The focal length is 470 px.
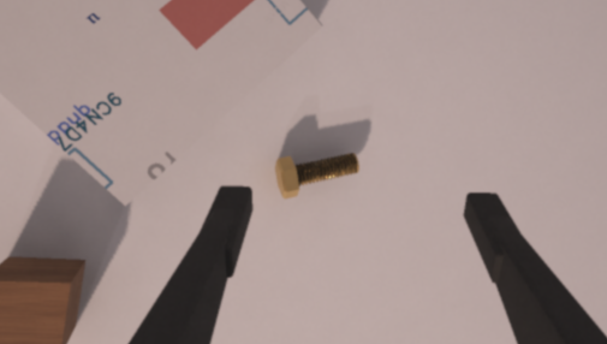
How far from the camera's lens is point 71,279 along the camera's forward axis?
214mm

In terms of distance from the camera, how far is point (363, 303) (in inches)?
10.98

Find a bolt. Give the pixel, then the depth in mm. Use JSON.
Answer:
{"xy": [311, 172], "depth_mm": 246}

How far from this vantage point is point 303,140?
0.258 meters

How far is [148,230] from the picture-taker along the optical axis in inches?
9.66

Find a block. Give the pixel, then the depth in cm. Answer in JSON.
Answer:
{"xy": [27, 309], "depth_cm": 20.8}

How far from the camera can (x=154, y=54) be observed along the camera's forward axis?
0.211 metres

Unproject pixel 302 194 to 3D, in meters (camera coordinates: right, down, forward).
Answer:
(0.000, 0.012, 0.262)

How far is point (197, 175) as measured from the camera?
24.7cm

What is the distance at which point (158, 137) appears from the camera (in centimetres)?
21.6

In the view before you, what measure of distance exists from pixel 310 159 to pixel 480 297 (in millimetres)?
143

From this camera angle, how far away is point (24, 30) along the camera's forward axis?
0.652 feet

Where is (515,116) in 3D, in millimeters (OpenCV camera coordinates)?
(134, -35, 288)
